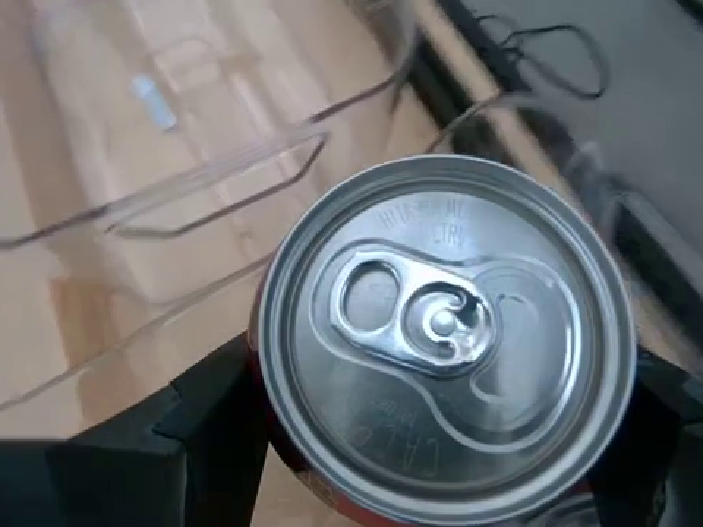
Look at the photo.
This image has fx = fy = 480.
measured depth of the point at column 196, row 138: 27 cm.
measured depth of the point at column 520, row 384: 7 cm.
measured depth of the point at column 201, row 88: 29 cm.
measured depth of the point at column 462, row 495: 7 cm.
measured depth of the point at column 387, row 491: 7 cm.
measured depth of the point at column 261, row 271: 24 cm.
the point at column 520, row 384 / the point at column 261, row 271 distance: 19 cm.
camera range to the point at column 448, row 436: 7 cm.
